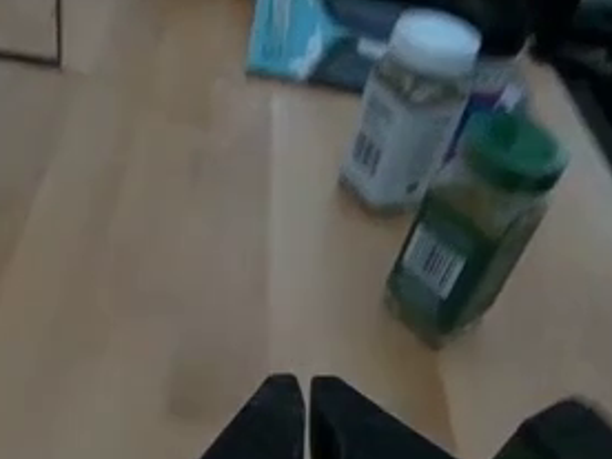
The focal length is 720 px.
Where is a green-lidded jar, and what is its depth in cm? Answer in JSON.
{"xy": [486, 200], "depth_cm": 30.5}
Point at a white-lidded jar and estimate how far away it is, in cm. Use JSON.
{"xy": [422, 76], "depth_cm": 36.9}
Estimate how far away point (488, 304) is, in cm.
36.1
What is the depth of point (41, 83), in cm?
47.5
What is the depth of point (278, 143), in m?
0.469
